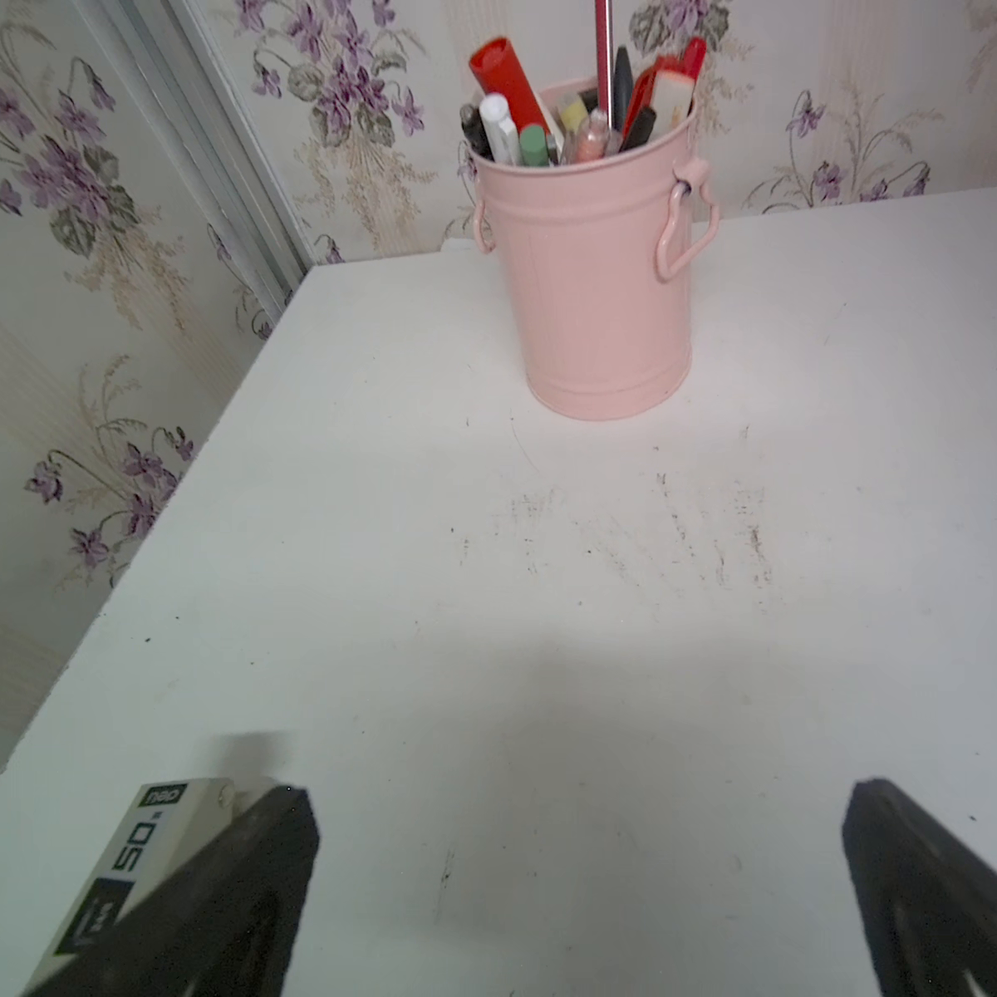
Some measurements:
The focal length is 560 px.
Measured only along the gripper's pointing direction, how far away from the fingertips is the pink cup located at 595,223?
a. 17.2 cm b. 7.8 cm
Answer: a. 17.2 cm
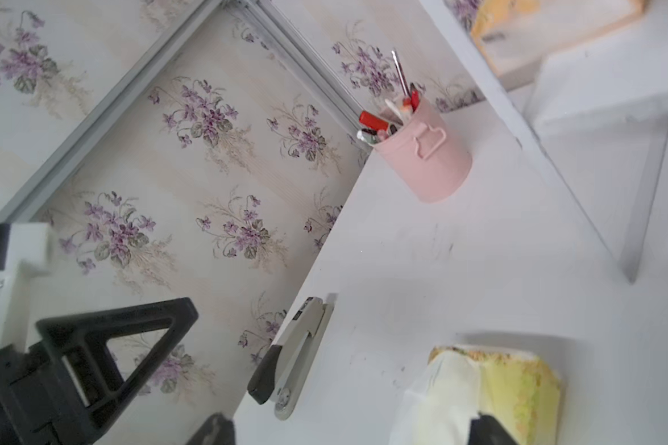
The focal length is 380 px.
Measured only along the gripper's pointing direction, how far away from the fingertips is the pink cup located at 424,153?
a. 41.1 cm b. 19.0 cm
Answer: a. 41.1 cm
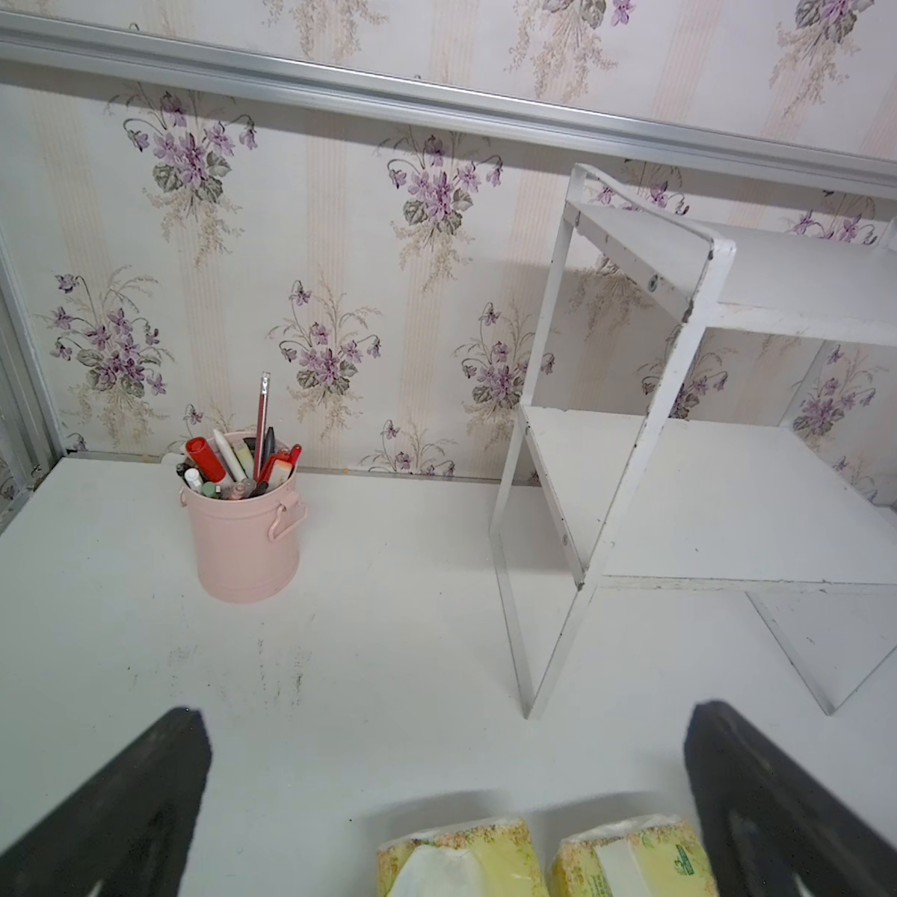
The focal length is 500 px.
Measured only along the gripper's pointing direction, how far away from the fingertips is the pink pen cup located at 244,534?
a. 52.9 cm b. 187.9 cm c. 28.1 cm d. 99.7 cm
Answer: c. 28.1 cm
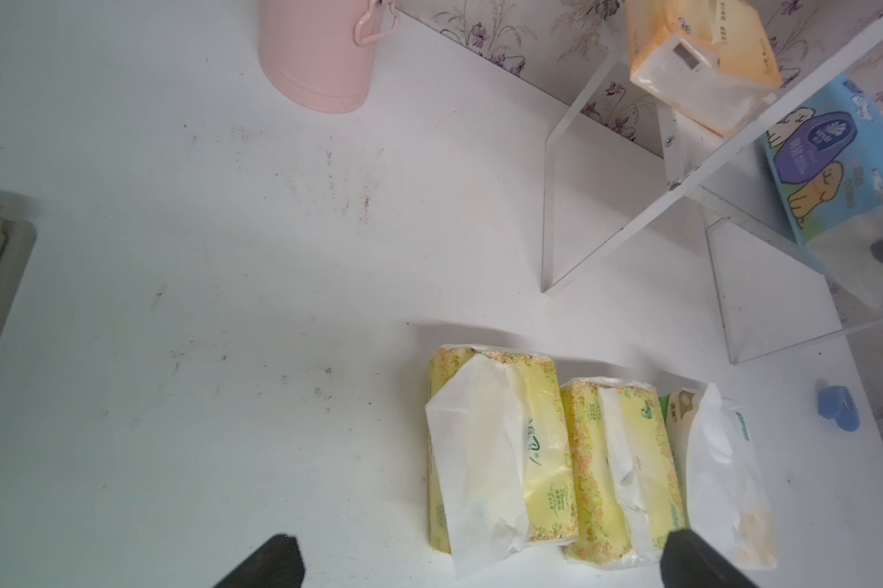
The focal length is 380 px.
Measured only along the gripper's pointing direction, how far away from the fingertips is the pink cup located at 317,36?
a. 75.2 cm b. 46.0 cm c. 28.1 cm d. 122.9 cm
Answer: c. 28.1 cm
